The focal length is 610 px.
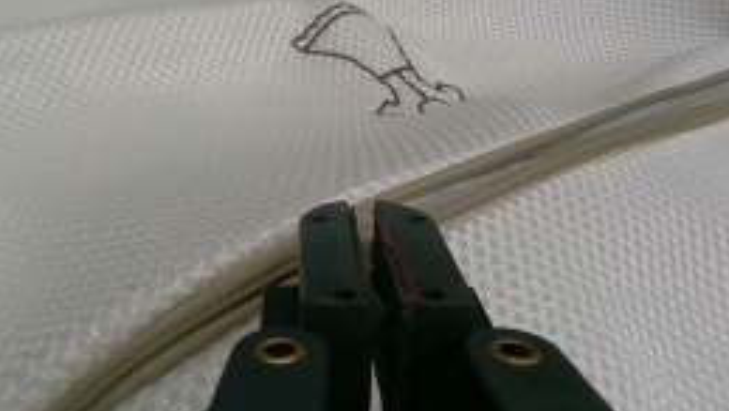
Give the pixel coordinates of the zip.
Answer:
(578, 136)

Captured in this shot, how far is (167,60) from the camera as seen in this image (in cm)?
25.0

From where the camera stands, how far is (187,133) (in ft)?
0.773

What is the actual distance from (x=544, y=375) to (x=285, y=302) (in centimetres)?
3.9

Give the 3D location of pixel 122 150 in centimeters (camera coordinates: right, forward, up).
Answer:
(-9.0, 22.0, 2.1)

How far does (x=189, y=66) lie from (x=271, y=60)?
0.122 ft

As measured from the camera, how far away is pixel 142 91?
0.789 ft

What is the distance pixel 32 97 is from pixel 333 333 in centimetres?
19.3

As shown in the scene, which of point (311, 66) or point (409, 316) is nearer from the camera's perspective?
point (409, 316)

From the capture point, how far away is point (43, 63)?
22.5 centimetres

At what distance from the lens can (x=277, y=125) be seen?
0.823 ft

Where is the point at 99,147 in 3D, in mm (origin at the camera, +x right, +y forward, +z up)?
(-98, 217, 21)

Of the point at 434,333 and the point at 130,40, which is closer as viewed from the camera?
the point at 434,333

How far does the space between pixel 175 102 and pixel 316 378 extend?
0.655 ft

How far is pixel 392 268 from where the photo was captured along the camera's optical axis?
0.300 ft

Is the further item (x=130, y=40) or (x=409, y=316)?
(x=130, y=40)

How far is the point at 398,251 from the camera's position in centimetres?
9.5

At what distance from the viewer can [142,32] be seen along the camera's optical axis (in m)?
0.248
